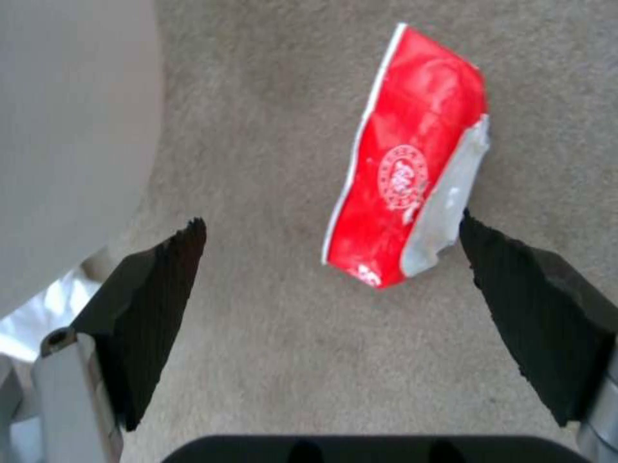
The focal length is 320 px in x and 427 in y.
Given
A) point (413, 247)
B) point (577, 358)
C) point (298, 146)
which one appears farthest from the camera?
point (298, 146)

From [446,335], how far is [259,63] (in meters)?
0.260

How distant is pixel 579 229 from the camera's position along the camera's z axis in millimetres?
237

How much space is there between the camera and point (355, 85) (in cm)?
28.1

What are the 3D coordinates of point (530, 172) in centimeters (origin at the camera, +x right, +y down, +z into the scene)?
(17.3, -3.5, 24.4)

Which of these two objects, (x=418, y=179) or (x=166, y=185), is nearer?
(x=418, y=179)

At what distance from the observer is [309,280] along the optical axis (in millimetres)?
312

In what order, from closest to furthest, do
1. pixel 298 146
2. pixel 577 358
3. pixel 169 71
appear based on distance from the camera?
1. pixel 577 358
2. pixel 298 146
3. pixel 169 71

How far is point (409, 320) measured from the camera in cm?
28.4

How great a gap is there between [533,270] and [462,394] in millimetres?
226

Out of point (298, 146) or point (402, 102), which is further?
point (298, 146)

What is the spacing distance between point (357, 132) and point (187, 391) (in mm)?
301

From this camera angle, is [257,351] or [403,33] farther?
[257,351]

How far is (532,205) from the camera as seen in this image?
0.246 metres

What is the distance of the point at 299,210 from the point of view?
1.014ft

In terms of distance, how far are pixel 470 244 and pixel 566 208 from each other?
183 mm

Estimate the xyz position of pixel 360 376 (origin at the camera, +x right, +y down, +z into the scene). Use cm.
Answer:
(4.9, 10.6, 30.4)

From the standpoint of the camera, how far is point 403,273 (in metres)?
0.238

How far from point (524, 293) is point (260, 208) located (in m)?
0.260

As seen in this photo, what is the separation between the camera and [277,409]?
337mm

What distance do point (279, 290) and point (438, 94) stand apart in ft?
0.655

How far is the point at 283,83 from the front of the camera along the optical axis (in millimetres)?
302

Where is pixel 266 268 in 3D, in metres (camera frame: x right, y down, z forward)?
(-0.046, 0.029, 0.326)
